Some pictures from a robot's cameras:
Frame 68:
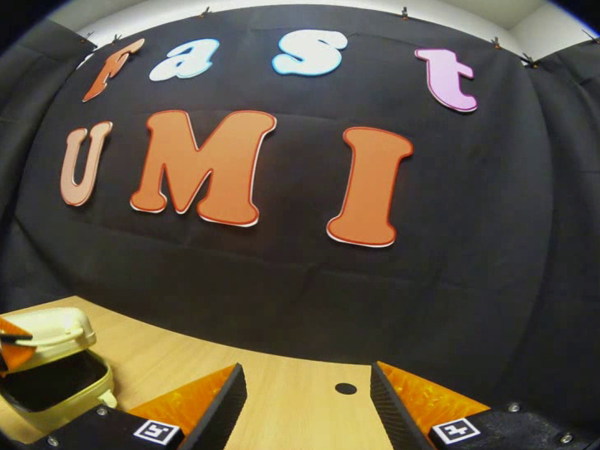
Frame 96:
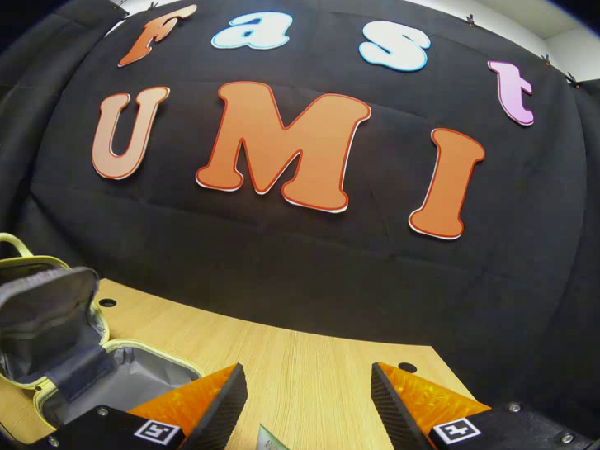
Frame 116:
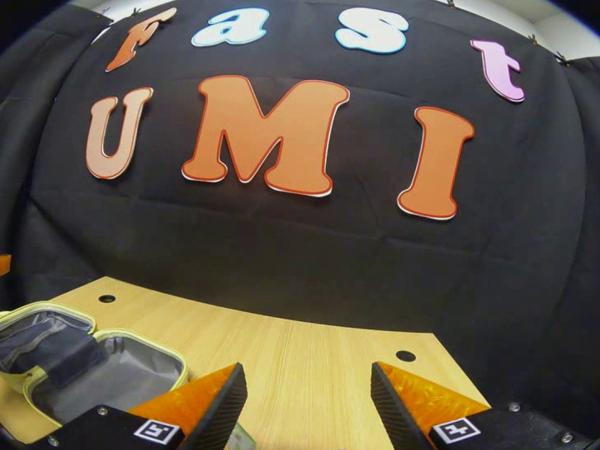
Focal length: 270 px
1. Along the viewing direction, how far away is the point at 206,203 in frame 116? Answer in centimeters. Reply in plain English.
The depth of the point at 206,203 in frame 116 is 60.9 cm.
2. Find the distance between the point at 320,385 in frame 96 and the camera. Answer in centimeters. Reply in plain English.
The point at 320,385 in frame 96 lies at roughly 44.4 cm from the camera.
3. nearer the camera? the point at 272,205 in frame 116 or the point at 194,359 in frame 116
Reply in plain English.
The nearer to the camera, of the point at 272,205 in frame 116 and the point at 194,359 in frame 116, is the point at 194,359 in frame 116.
